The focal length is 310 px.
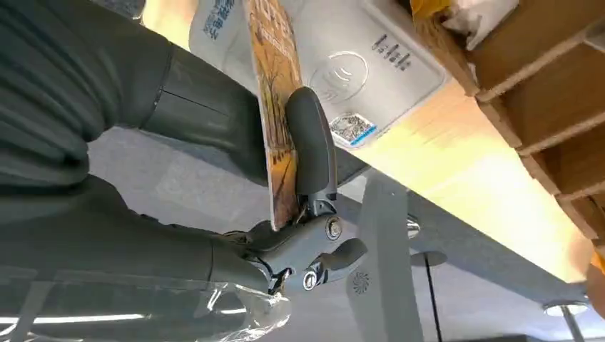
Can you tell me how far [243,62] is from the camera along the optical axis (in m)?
0.166

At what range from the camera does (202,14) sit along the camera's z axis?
15.3 cm

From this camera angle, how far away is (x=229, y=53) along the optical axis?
164 mm

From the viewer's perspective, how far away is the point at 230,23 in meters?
0.153

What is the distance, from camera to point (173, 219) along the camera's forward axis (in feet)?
6.823

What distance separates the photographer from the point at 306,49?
0.506 ft

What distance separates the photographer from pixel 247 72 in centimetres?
17.1
